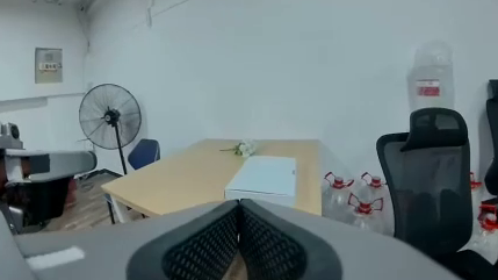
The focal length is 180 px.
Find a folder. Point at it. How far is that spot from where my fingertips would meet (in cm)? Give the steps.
Where the fingertips would meet: at (230, 197), depth ≈ 10.7 cm
Folder: at (264, 176), depth ≈ 64.2 cm
Ahead = object depth - fingertip depth = 64.2 - 10.7 = 53.5 cm
Right of the fingertips ≈ 9.3 cm
Down from the fingertips ≈ 17.8 cm
Straight-line distance = sqrt(ahead^2 + right^2 + down^2) = sqrt(53.5^2 + 9.3^2 + 17.8^2) = 57.1 cm
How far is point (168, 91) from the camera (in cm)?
171.4
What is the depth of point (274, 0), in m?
1.208
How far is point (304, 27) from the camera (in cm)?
115.2
